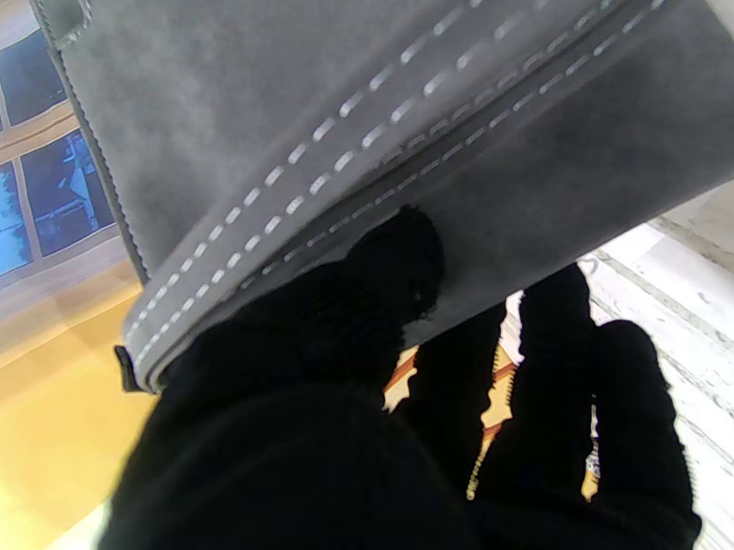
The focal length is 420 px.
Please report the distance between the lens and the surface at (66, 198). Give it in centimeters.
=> 65.6
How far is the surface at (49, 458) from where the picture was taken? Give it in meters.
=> 0.502
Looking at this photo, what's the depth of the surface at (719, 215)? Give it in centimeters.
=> 14.3
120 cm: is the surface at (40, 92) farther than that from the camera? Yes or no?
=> No
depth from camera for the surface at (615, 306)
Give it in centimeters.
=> 23.6
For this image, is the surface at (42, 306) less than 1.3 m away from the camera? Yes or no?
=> Yes
